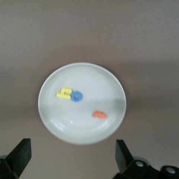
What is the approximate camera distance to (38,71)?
0.323m

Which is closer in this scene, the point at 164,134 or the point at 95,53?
the point at 95,53

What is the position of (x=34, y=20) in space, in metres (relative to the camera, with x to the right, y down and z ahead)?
(-0.114, -0.143, 0.292)

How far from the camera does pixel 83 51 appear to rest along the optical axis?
31.4 cm

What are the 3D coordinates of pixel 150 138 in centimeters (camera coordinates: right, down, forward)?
(16.1, 12.9, 38.3)

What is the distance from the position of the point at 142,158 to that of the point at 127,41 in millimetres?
316

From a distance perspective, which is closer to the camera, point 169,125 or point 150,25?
point 150,25

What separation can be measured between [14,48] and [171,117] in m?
0.407

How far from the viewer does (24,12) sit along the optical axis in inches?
11.30

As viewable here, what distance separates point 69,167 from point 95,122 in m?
0.164

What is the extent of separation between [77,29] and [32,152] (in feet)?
1.113

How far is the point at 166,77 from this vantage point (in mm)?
336

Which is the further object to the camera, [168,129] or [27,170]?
[27,170]

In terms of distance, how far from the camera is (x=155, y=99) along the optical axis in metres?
0.352

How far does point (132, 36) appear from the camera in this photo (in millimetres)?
308

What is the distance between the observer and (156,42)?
1.027 feet

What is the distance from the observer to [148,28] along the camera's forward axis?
0.304m
